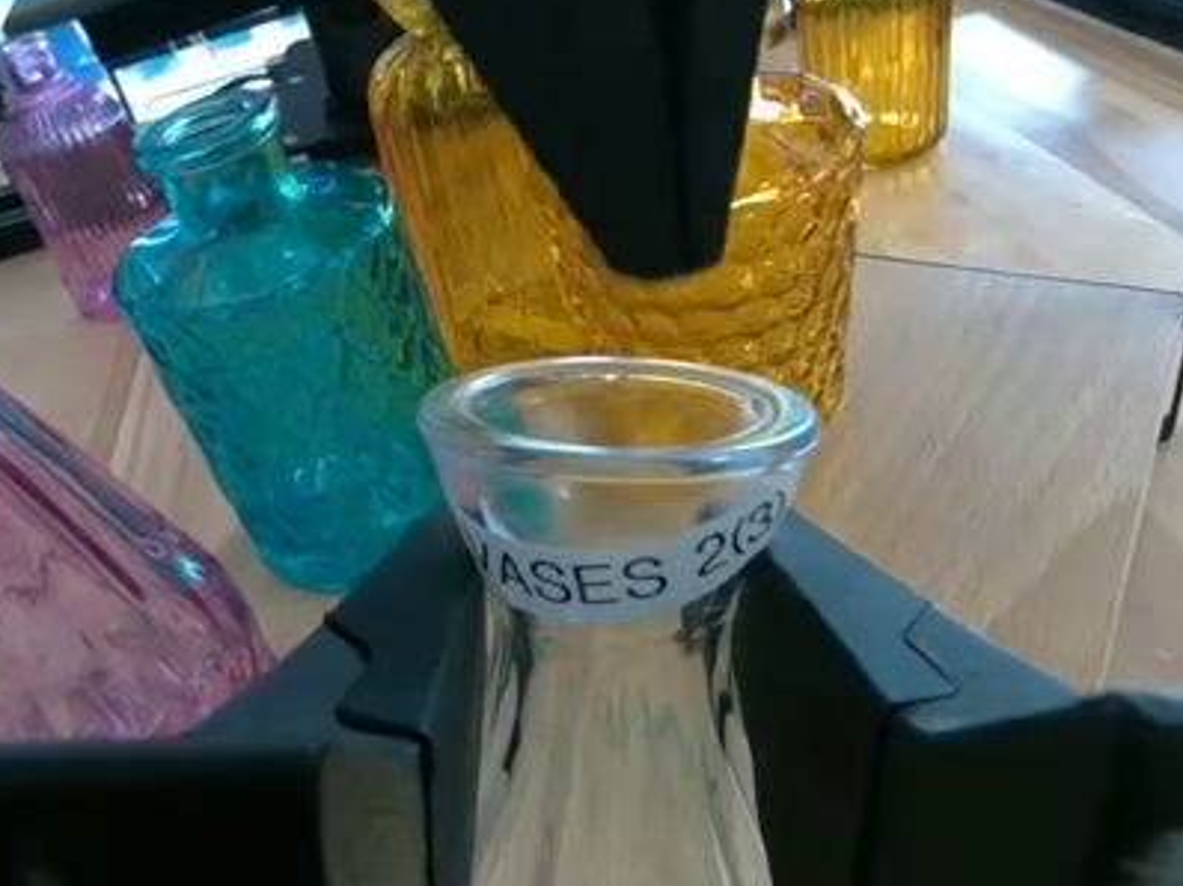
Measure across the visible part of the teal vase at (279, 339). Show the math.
Physical size ~ 5.6 cm
Opposite edges: (173, 397), (411, 269)
Size in pixels = sqrt((411 - 173)**2 + (397 - 269)**2) = 270 px
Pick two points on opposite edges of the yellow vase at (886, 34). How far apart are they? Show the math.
Physical size ~ 5.8 cm
Opposite edges: (801, 34), (949, 34)
Size in pixels = 949 - 801 = 148 px
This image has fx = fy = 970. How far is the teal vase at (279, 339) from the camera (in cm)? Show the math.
Depth = focal length * physical size / size in pixels = 970 * 5.6 / 270 = 20.1 cm
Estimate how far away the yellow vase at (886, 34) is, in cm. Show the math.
Depth = focal length * physical size / size in pixels = 970 * 5.8 / 148 = 38.0 cm
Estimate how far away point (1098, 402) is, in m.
0.223
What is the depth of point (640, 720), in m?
0.084
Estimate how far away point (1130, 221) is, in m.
0.347
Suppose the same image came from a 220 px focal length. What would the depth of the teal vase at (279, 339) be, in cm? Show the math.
Depth = focal length * physical size / size in pixels = 220 * 5.6 / 270 = 4.6 cm
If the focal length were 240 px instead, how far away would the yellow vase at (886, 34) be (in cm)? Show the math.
Depth = focal length * physical size / size in pixels = 240 * 5.8 / 148 = 9.4 cm
